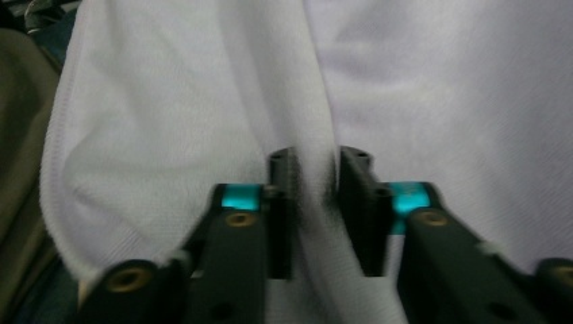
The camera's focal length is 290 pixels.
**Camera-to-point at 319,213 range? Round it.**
I'd estimate 11 centimeters.

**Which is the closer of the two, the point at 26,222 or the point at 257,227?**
I'd say the point at 257,227.

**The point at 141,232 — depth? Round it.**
Roughly 13 centimeters.

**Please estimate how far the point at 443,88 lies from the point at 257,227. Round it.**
I'd say 14 centimeters.

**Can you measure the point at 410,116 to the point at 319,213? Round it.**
Approximately 8 centimeters.

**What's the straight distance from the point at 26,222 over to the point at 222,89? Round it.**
I get 16 centimeters.

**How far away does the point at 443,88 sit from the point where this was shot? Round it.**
Estimated at 16 centimeters.

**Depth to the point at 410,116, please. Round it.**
Estimated at 16 centimeters.

